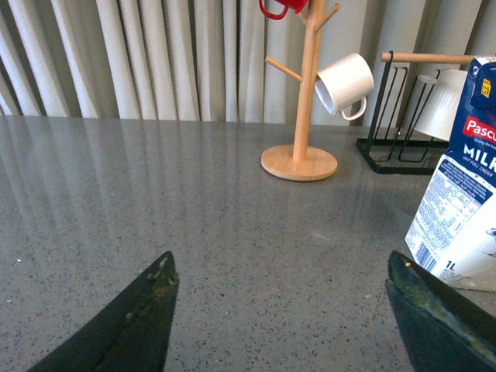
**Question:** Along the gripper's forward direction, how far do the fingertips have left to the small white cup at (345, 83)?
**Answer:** 37.7 cm ahead.

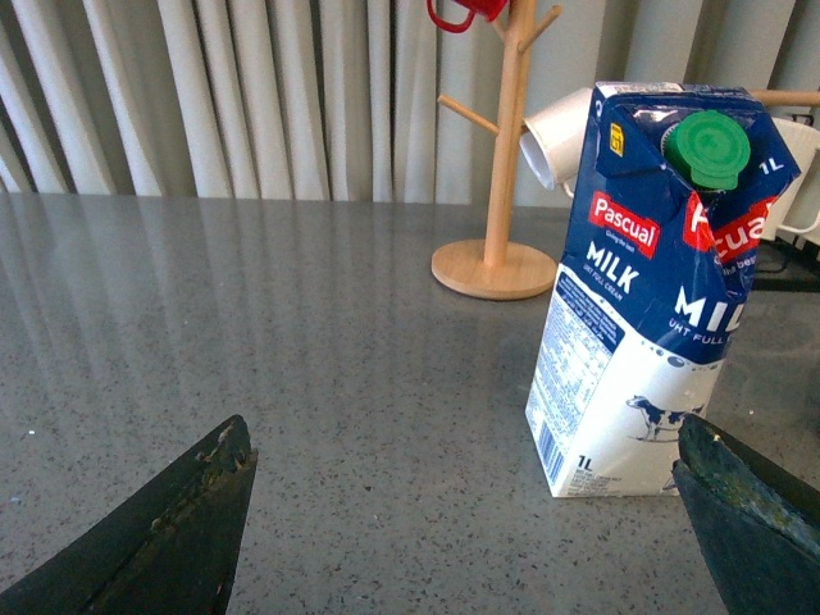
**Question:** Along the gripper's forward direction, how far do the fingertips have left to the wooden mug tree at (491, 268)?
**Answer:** 38.6 cm ahead.

